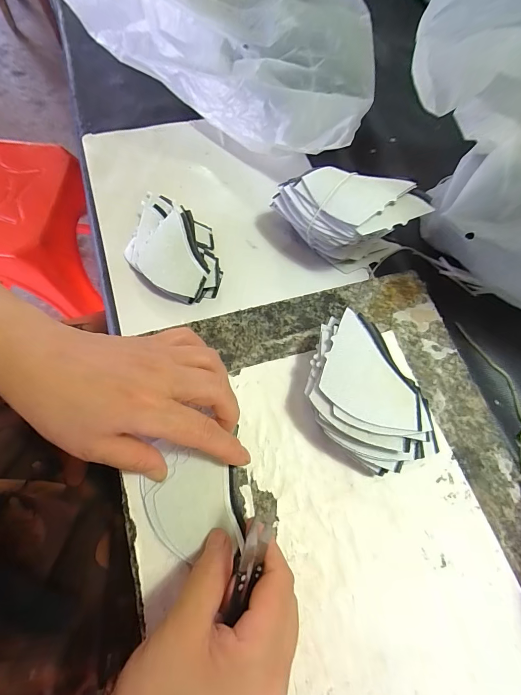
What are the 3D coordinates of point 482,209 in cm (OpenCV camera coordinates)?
(18.2, -11.3, 27.6)

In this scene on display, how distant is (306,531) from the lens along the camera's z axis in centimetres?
24.3

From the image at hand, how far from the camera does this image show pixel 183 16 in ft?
1.262

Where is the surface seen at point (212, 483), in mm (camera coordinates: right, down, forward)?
(-34, 97, 240)

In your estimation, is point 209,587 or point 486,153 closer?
point 209,587

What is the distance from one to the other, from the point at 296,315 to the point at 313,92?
0.238 m

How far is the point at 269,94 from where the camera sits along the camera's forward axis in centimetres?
35.1

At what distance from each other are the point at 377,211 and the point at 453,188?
6.7 centimetres

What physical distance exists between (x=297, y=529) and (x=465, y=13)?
401 mm

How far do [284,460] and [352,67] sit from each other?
396 mm

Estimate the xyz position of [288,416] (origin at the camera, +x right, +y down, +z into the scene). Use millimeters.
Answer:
(23, 57, 274)

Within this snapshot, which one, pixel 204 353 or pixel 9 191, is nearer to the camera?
pixel 204 353

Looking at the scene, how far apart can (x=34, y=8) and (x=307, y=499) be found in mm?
2428

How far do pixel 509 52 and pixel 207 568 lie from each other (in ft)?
1.414

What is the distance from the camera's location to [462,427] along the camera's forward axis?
27.5cm

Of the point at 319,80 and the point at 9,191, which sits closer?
the point at 319,80

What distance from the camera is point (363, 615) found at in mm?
227

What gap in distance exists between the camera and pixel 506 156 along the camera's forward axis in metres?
0.259

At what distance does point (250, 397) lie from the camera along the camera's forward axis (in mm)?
279

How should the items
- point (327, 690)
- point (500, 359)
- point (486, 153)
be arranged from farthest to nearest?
point (500, 359) > point (486, 153) > point (327, 690)

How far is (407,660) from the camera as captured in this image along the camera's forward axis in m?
0.219

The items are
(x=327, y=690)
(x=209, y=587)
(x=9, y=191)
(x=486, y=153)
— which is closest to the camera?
(x=209, y=587)

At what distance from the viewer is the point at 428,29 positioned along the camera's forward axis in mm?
263
